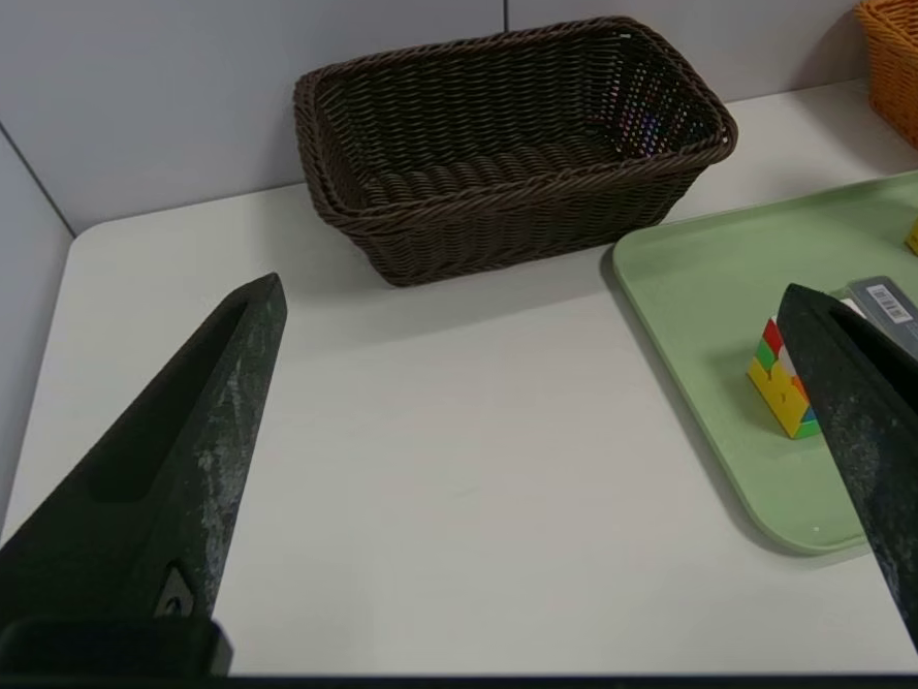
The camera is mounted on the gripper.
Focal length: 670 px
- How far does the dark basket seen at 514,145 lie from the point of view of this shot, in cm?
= 59.9
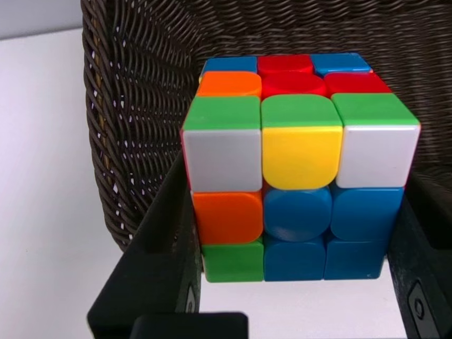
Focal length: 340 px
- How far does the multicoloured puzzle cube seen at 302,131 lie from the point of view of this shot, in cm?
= 8.5
